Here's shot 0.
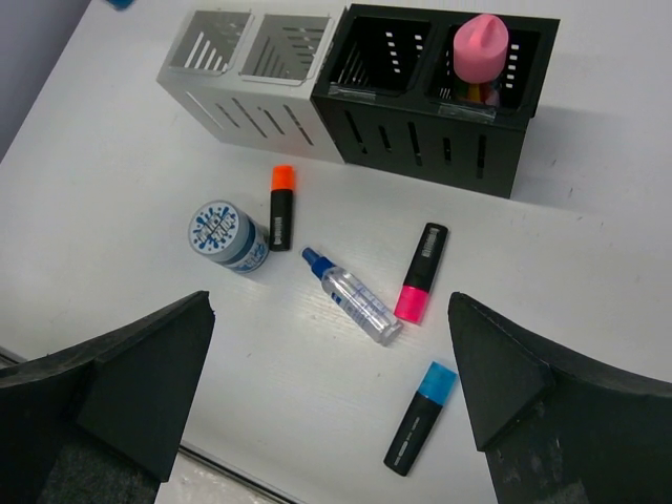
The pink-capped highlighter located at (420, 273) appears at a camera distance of 412 millimetres.
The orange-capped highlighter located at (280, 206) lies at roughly 481 millimetres from the camera.
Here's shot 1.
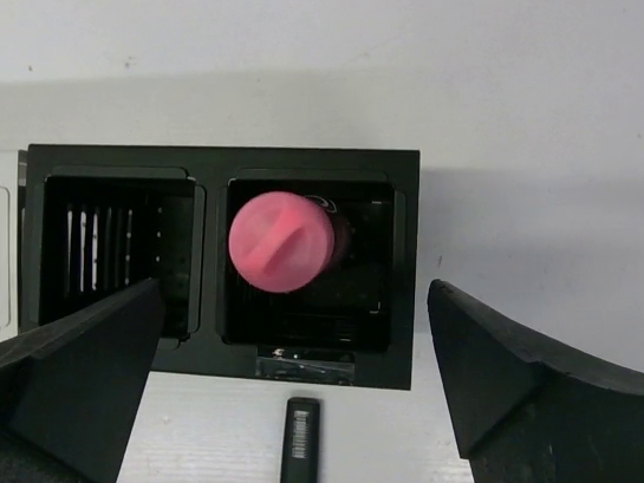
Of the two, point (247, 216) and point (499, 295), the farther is point (499, 295).
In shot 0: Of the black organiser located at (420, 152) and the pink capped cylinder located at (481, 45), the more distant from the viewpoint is the black organiser.
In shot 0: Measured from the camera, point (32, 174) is 639 millimetres away.
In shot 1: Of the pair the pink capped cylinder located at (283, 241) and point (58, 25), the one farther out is point (58, 25).
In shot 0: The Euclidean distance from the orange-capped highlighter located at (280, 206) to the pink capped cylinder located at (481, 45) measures 268 millimetres.
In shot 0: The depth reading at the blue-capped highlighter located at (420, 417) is 374 millimetres.
